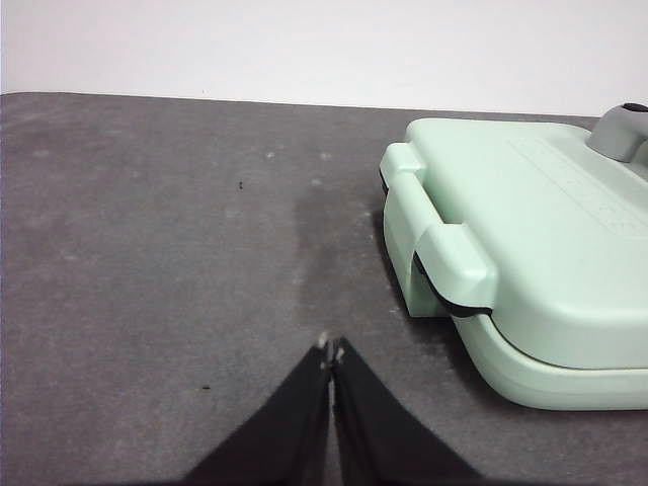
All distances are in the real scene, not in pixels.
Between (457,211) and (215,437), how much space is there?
0.182 metres

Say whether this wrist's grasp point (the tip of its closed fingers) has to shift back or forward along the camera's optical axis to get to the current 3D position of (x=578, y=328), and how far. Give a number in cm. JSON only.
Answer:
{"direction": "forward", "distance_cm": 7.5}

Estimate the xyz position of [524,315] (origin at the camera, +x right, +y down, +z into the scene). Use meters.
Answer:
(0.087, 0.033, 0.209)

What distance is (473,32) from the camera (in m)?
0.665

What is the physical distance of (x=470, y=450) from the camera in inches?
9.14

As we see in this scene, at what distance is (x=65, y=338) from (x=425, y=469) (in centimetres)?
26.6

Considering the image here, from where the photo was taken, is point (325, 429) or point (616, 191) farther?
point (616, 191)

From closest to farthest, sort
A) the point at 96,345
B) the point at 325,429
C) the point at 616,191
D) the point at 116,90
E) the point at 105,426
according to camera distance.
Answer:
the point at 325,429 → the point at 105,426 → the point at 96,345 → the point at 616,191 → the point at 116,90

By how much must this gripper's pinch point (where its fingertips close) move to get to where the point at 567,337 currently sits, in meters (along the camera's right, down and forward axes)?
(0.102, 0.011, 0.078)

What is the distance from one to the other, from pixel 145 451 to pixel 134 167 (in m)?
0.324

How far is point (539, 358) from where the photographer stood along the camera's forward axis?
211 millimetres

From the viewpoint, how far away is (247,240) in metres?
0.372

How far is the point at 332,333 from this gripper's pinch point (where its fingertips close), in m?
0.172

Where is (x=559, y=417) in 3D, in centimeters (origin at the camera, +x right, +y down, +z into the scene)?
(12.4, 9.5, 25.2)

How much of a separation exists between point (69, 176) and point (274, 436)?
0.444m

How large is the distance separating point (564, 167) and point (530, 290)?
5.95 inches

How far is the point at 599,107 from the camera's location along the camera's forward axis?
747 mm

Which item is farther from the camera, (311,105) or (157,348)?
(311,105)

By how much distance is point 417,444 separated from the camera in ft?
0.241

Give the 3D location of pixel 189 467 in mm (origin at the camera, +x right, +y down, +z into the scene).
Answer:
(-65, 103, 213)

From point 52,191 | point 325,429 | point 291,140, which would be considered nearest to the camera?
point 325,429

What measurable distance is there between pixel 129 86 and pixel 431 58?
43.6cm

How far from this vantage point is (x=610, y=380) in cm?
21.5

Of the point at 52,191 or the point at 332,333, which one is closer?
the point at 332,333

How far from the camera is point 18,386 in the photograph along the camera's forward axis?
241mm

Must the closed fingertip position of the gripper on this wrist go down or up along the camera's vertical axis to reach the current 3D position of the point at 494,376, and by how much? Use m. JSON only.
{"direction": "down", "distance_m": 0.037}

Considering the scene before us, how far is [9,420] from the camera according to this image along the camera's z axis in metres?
0.225
